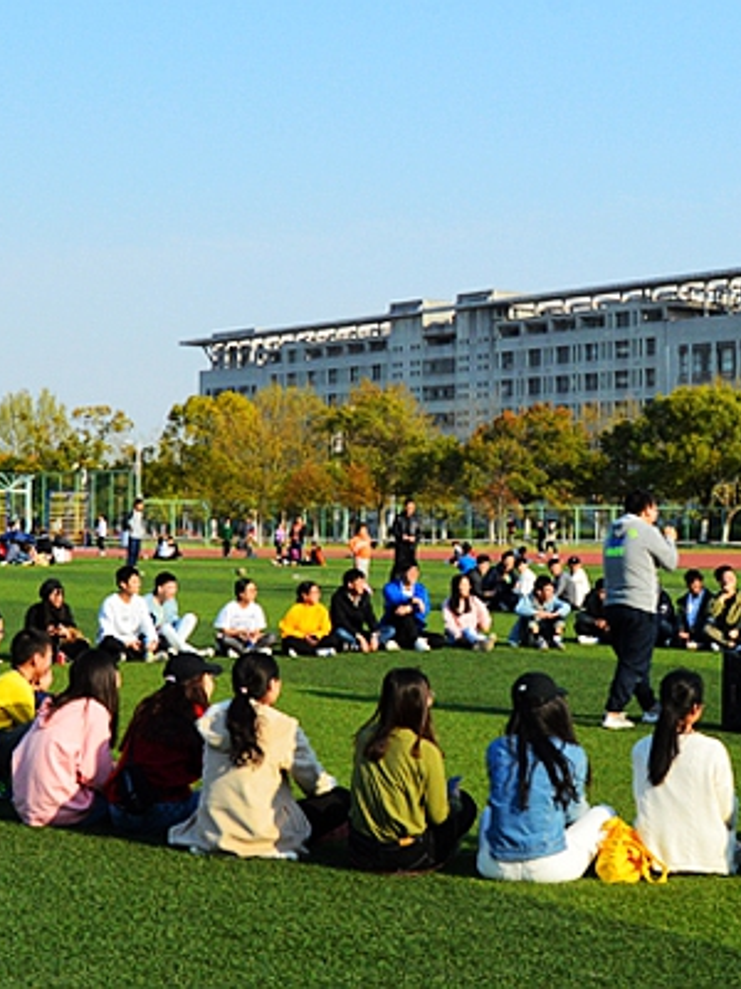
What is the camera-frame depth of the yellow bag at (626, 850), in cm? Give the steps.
Opposite edges: (593, 871), (667, 871)
True span across the view ≈ 34.0 cm
Span in the image = 667 - 593 = 74 px
Focal length ≈ 1660 px
Distance = focal length × true span / span in the image = 1660 × 34.0 / 74 = 762.7 cm
